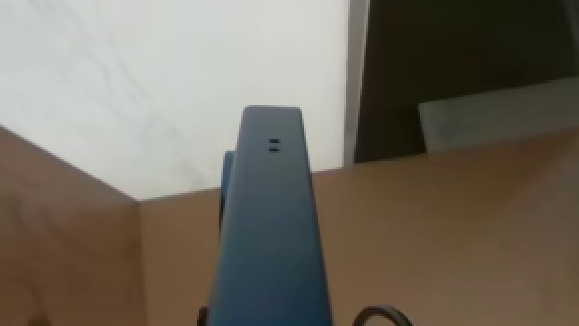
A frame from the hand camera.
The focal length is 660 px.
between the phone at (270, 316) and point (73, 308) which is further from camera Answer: point (73, 308)
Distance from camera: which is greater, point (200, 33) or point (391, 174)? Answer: point (391, 174)
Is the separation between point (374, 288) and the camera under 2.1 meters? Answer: yes
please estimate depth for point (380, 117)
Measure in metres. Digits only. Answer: 1.064
